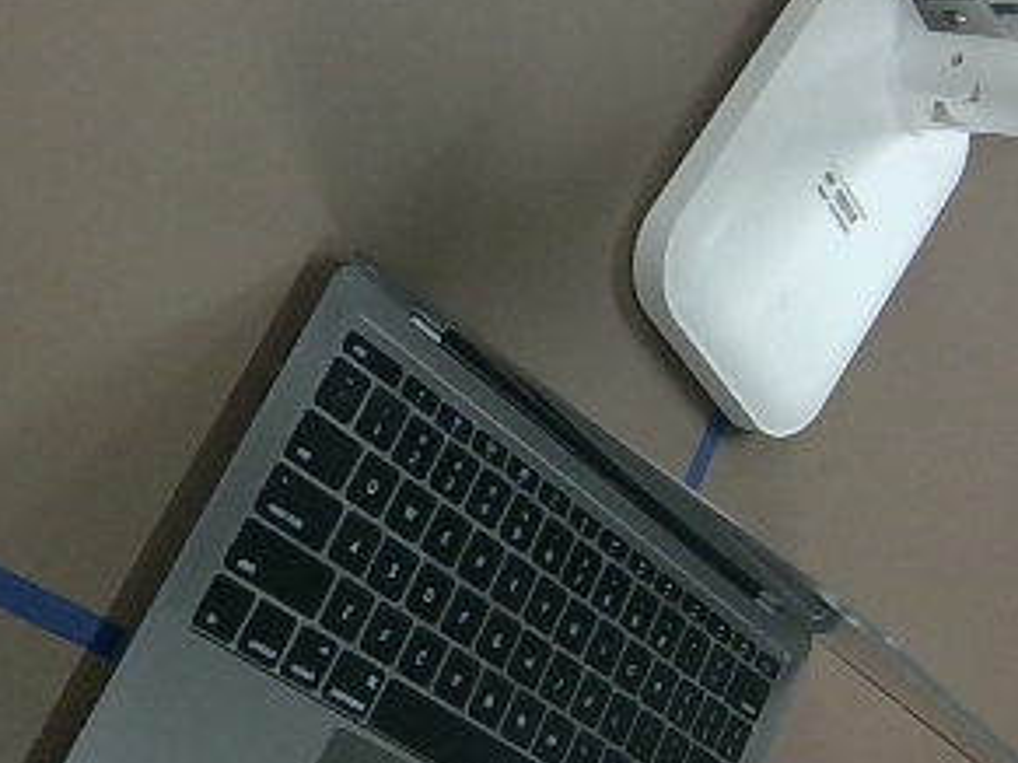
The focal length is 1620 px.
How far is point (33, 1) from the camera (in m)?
0.427
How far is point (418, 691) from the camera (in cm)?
53.2
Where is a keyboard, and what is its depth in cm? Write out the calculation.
Location: (411, 575)
Edges: (429, 760), (576, 501)
Apparent span = √((576 - 429)² + (760 - 501)²) = 298 px
Actual span ≈ 10.1 cm
Depth = focal length × actual span / apparent span = 1620 × 10.1 / 298 = 54.9 cm
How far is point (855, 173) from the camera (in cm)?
62.6
